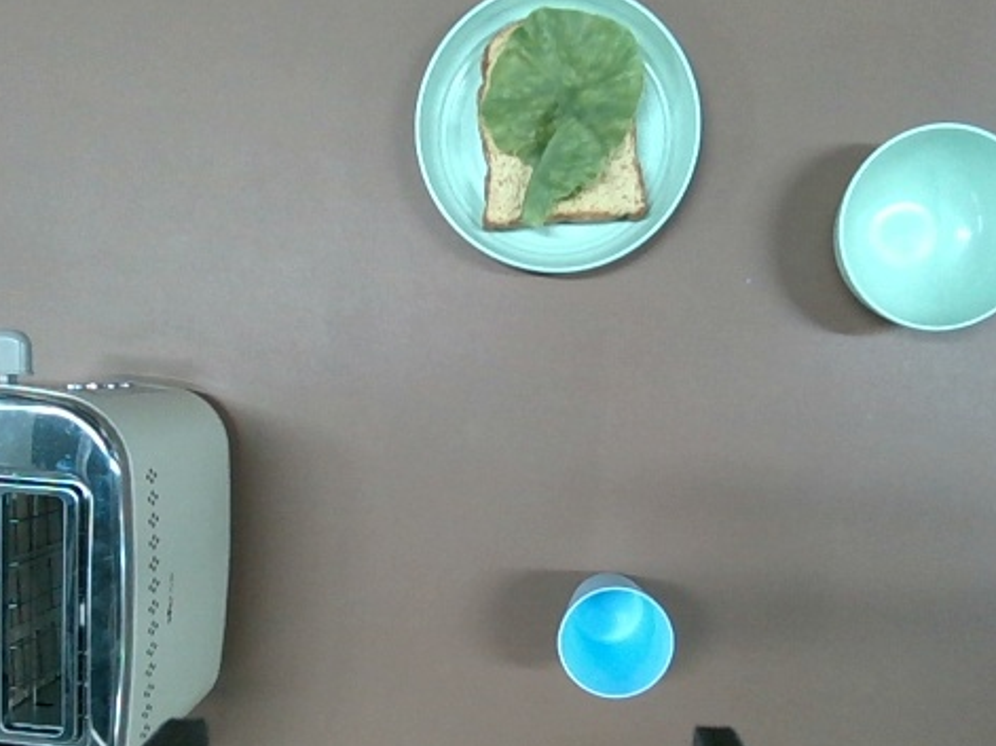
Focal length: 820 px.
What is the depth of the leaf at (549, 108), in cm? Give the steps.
Real size ≈ 10.2 cm
Opposite edges: (490, 70), (613, 149)
Size in pixels = √((613 - 490)² + (149 - 70)²) = 146 px
Distance from the camera = focal length × real size / size in pixels = 820 × 10.2 / 146 = 57.3 cm
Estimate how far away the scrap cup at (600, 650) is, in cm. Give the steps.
Real size ≈ 8.4 cm
Opposite edges: (572, 679), (652, 598)
Size in pixels = √((652 - 572)² + (679 - 598)²) = 114 px
Distance from the camera = focal length × real size / size in pixels = 820 × 8.4 / 114 = 60.4 cm
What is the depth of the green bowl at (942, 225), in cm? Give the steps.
Real size ≈ 13.4 cm
Opposite edges: (939, 125), (939, 328)
Size in pixels = 328 - 125 = 203 px
Distance from the camera = focal length × real size / size in pixels = 820 × 13.4 / 203 = 54.1 cm
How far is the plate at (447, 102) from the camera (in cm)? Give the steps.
Real size ≈ 20.1 cm
Opposite edges: (455, 229), (660, 24)
Size in pixels = √((660 - 455)² + (229 - 24)²) = 290 px
Distance from the camera = focal length × real size / size in pixels = 820 × 20.1 / 290 = 56.8 cm
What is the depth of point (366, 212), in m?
0.60
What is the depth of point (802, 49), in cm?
58.3
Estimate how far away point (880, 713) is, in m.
0.63
